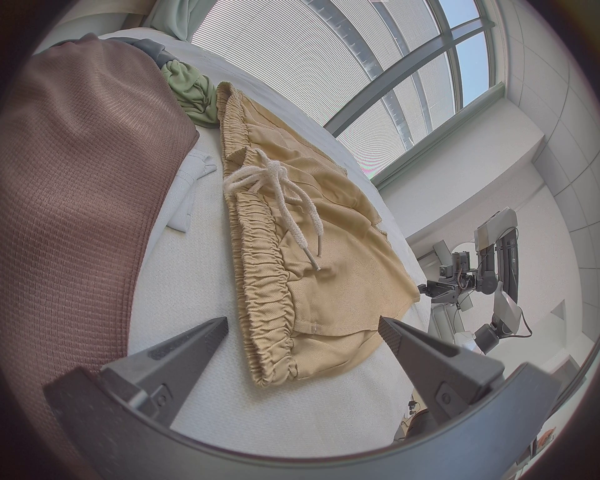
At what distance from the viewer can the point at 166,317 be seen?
62mm

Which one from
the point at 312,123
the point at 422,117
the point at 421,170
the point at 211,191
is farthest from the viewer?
the point at 421,170

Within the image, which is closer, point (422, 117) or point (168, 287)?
point (168, 287)

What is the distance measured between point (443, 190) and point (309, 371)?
2.274 m

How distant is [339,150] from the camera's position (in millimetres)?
915

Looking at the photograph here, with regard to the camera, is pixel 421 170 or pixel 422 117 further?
pixel 421 170

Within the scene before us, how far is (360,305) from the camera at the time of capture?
16.6cm

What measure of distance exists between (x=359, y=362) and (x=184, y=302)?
0.167m

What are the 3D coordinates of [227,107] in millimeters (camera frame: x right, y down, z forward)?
(-83, -155, 144)

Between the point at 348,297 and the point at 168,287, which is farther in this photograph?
the point at 348,297

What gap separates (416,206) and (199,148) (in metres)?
2.194

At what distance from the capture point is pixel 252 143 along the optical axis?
0.531 feet

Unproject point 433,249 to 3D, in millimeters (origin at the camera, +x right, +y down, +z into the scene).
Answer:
(1933, 129, 1916)

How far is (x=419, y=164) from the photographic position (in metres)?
1.626

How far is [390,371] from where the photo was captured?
0.542 ft

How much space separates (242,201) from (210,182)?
0.143 feet

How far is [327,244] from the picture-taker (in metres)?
0.176

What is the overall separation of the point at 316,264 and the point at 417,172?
2292 millimetres

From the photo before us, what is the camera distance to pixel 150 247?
69mm

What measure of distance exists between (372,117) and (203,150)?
1.666 m

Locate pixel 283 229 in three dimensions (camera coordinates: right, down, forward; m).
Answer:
(-0.012, -0.009, 0.124)

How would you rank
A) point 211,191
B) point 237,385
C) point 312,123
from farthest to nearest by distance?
1. point 312,123
2. point 211,191
3. point 237,385

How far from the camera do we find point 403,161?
1.634 meters
